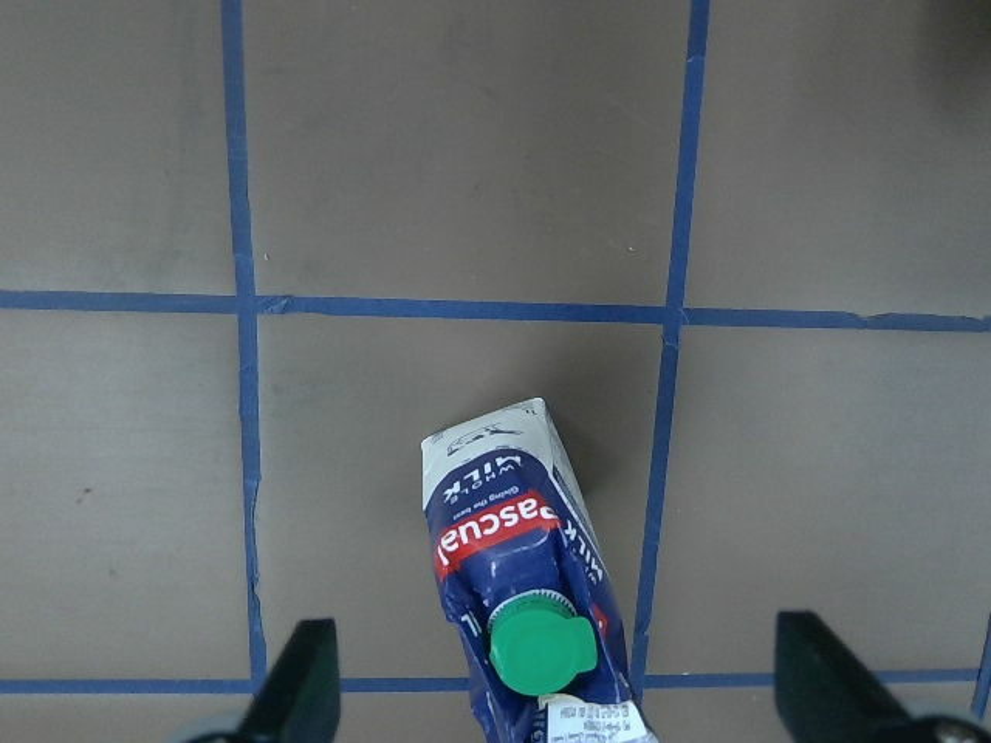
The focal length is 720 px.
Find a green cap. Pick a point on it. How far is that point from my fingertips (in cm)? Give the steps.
Where the fingertips would meet: at (553, 636), depth ≈ 16.0 cm
Green cap: at (542, 643), depth ≈ 23.6 cm
Ahead = object depth − fingertip depth = 23.6 − 16.0 = 7.6 cm
Right of the fingertips ≈ 0.2 cm
Down from the fingertips ≈ 3.1 cm
Distance = √(ahead² + right² + down²) = √(7.6² + 0.2² + 3.1²) = 8.2 cm
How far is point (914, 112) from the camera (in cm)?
39.1
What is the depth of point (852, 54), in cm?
38.1
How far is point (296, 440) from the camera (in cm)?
41.1
